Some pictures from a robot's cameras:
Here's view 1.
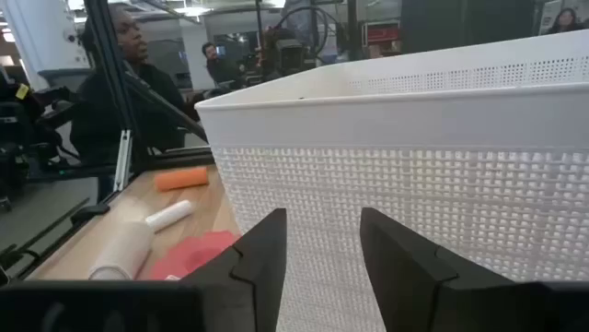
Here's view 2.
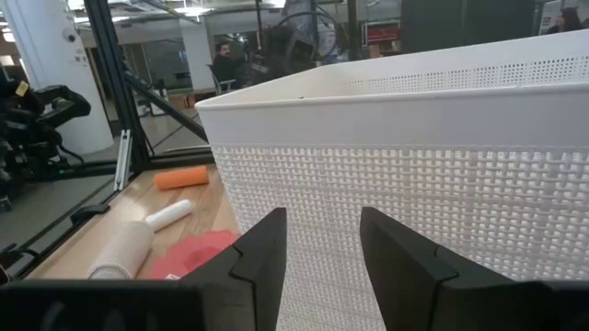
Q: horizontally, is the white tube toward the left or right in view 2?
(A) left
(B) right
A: A
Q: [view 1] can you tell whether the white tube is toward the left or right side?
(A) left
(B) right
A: A
